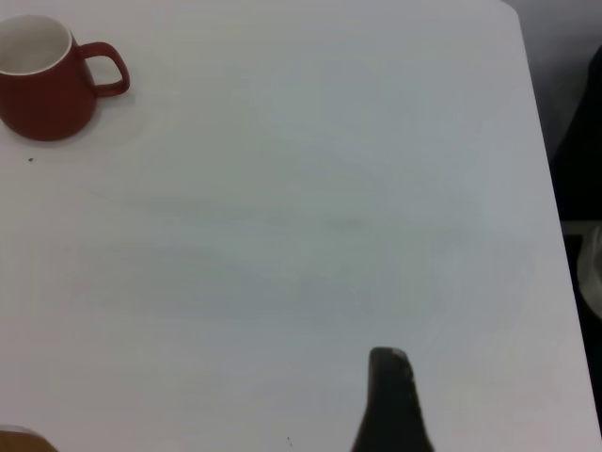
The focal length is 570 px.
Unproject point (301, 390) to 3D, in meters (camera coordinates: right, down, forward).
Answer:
(0.004, 0.127, 0.455)

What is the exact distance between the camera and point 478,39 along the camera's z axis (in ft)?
2.201

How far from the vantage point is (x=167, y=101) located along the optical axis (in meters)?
0.596

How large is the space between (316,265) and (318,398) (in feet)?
0.386

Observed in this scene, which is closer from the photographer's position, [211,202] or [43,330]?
[43,330]

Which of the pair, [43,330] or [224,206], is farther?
[224,206]

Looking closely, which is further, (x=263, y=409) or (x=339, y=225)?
(x=339, y=225)

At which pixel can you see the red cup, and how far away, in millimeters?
(47, 85), 496 millimeters

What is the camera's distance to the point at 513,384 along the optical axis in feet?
1.534

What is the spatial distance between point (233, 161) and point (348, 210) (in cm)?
12.3

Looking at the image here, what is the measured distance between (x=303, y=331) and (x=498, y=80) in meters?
0.369

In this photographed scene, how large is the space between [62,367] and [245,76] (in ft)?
1.133

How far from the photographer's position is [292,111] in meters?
0.599

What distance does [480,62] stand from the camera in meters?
0.652

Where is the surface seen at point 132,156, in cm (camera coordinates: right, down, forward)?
(-15.9, -7.2, 55.9)

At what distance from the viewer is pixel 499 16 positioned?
693mm

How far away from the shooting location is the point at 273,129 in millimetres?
586

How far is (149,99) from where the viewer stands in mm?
596
